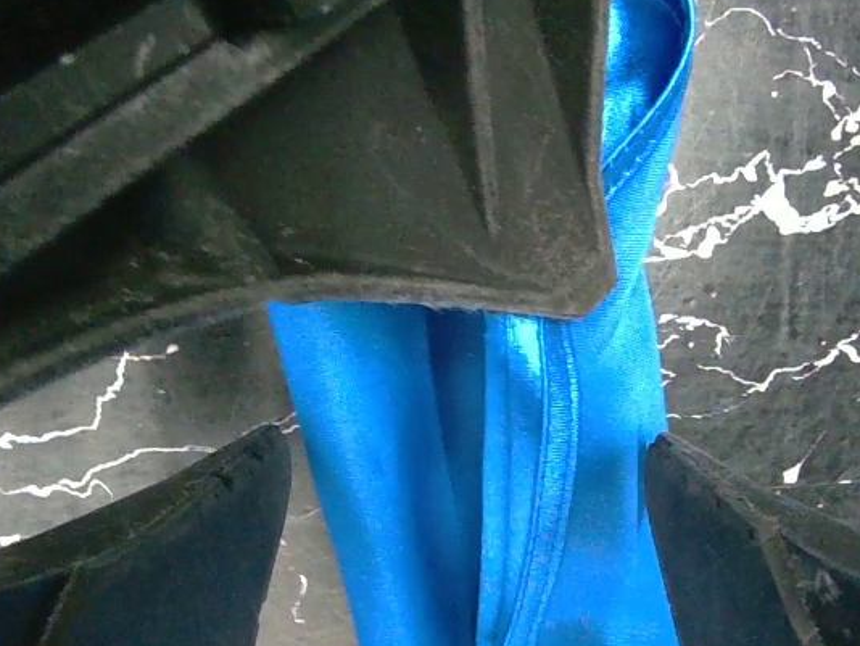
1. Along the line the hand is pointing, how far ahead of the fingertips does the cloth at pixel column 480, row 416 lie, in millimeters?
8 millimeters
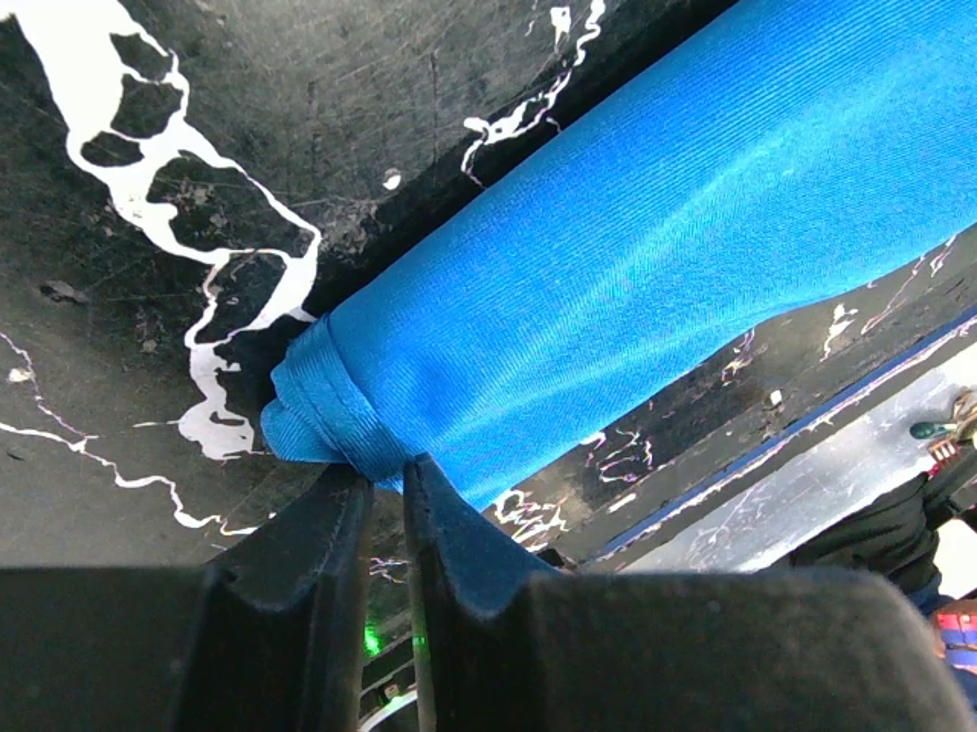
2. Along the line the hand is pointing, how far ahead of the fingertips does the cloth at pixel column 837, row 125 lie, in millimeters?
9 millimeters
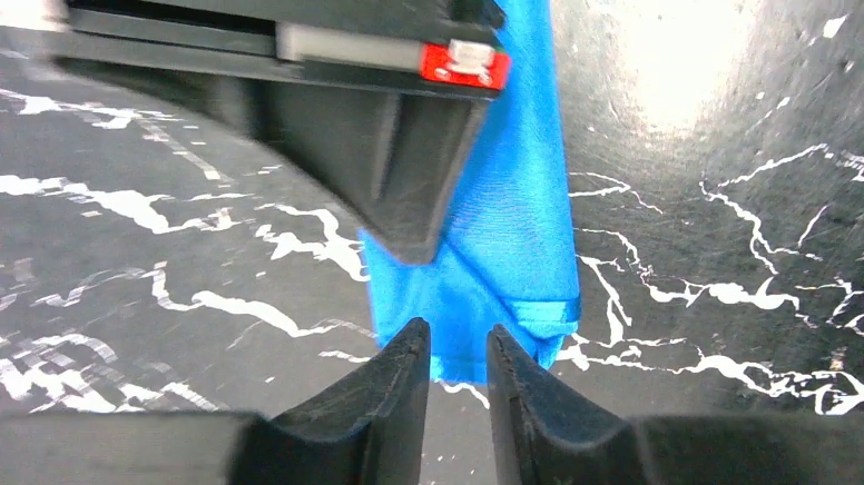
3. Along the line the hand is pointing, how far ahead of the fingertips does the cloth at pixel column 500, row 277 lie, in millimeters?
35 millimeters
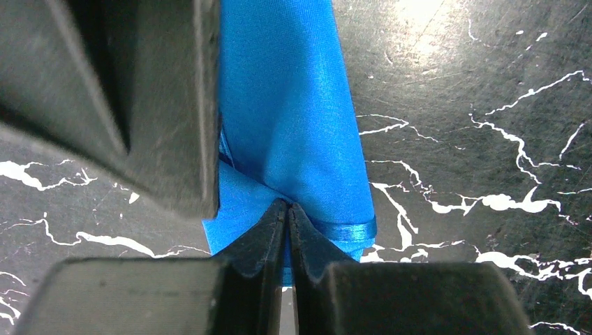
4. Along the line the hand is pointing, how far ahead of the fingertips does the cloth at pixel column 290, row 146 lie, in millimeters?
14 millimeters
